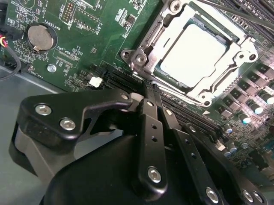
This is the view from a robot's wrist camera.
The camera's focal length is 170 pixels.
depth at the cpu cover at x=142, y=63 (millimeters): 145
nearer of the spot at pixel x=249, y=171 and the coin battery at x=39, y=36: coin battery at x=39, y=36
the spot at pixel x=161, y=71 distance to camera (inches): 5.9
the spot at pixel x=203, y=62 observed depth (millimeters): 141
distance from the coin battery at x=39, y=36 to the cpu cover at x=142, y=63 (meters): 0.085
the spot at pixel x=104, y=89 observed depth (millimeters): 106
